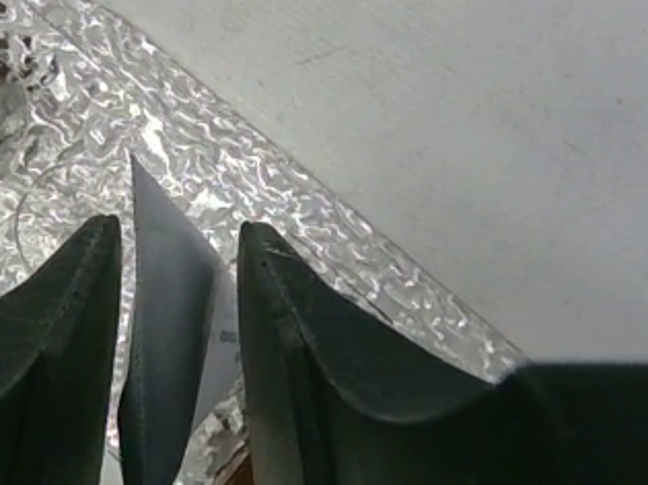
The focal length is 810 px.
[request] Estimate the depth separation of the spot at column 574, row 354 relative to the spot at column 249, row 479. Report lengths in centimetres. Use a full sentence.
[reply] The depth gap between the spot at column 249, row 479 and the farther spot at column 574, row 354 is 9.1 centimetres.
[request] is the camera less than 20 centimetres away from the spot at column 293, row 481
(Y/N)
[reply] Y
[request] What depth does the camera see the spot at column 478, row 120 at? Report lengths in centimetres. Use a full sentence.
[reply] The distance between the lens and the spot at column 478, row 120 is 30.0 centimetres.
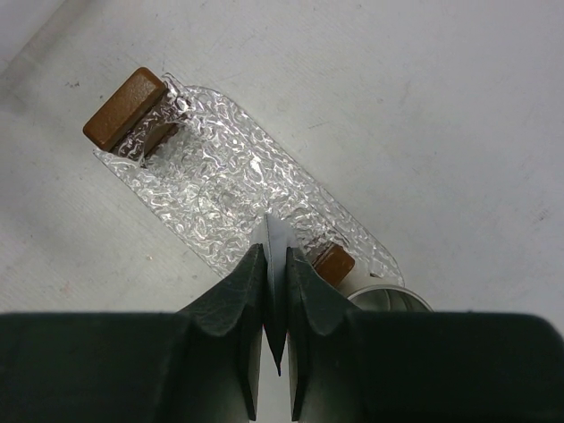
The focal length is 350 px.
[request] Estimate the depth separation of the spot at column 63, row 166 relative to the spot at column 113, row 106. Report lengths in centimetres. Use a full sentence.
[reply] The depth gap between the spot at column 113, row 106 and the farther spot at column 63, row 166 is 8.1 centimetres.
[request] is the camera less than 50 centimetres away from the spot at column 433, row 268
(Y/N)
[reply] Y
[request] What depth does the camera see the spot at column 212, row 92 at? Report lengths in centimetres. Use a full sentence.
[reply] The distance between the lens and the spot at column 212, row 92 is 30.6 centimetres.
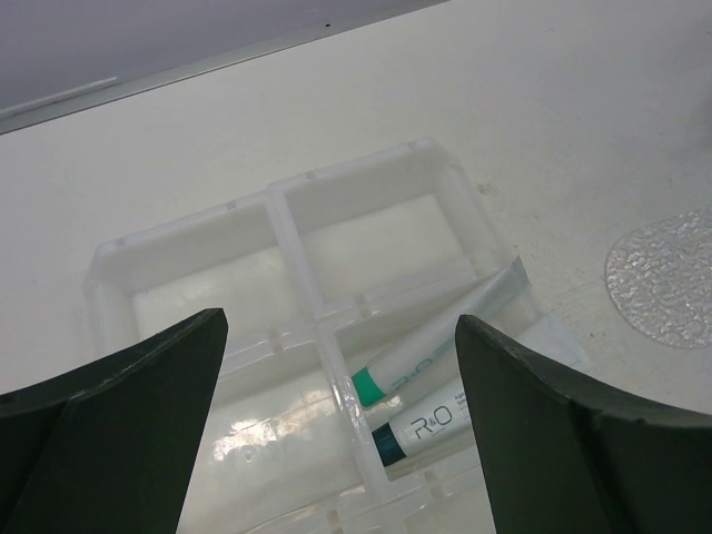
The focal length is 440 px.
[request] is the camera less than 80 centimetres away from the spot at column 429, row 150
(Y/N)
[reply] Y
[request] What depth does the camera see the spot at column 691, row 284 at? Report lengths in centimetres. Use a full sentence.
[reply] The distance between the lens and the spot at column 691, row 284 is 39.2 centimetres.
